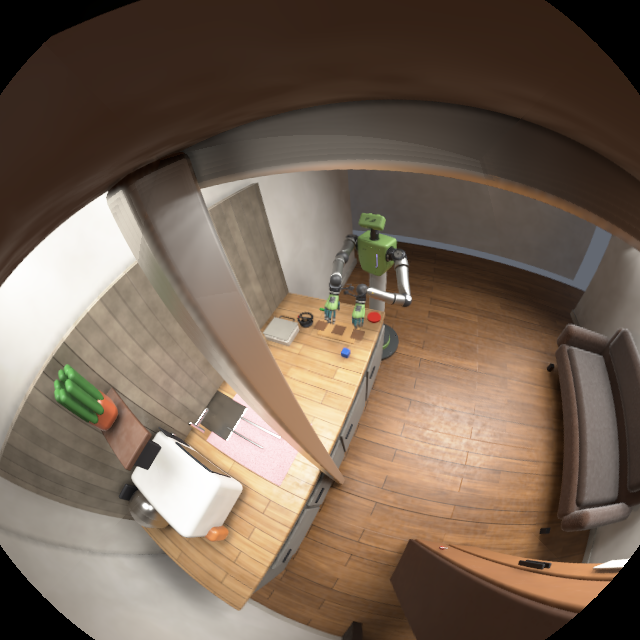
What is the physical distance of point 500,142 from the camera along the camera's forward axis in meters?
0.06

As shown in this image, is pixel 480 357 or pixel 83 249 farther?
pixel 480 357

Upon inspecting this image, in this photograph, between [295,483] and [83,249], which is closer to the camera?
[83,249]

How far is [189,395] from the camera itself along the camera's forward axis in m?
1.21

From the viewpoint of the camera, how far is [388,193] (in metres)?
3.77

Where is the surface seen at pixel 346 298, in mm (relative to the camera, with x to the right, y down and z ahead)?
(368, -298, 3248)

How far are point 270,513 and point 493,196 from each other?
4.85m

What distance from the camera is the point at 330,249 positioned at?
110.47 inches

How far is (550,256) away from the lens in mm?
2857

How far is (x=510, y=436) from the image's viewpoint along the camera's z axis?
62.38 inches

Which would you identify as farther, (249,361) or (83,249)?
(83,249)

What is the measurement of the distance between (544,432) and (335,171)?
149.18 inches

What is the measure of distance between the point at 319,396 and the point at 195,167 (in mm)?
1340

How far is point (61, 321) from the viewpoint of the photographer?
21.02 inches

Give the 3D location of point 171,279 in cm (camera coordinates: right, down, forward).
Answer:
(-10.9, -3.0, 14.8)

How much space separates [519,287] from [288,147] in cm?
435.6

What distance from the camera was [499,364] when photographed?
2.14m

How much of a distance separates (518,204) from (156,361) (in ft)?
16.55

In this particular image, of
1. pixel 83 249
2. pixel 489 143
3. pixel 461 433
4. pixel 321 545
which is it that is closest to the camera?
pixel 489 143

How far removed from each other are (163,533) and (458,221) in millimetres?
5375

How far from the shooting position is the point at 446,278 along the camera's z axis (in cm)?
326.0

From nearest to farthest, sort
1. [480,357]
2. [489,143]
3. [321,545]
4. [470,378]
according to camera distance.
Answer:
[489,143]
[321,545]
[470,378]
[480,357]

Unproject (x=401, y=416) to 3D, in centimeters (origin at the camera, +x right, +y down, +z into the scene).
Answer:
(77.4, 91.6, 202.1)
